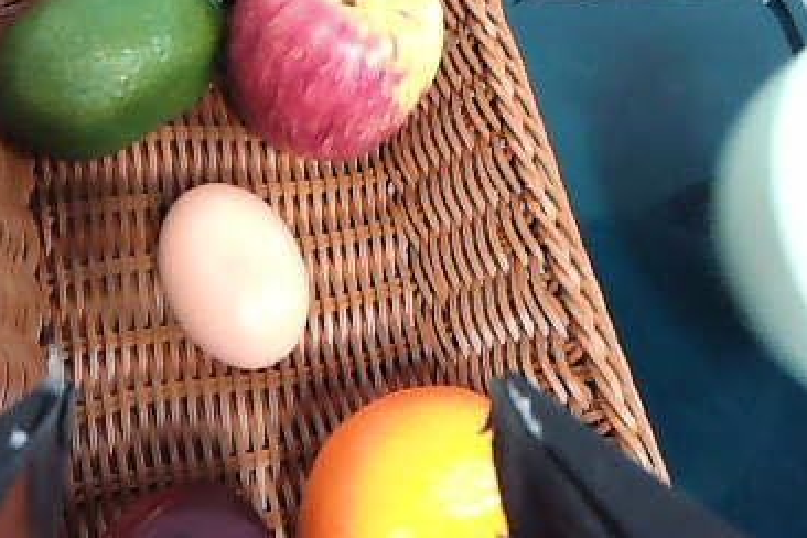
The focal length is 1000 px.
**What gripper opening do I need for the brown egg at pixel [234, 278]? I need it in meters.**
0.043 m

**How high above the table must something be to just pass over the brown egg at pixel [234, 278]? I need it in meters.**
0.050 m

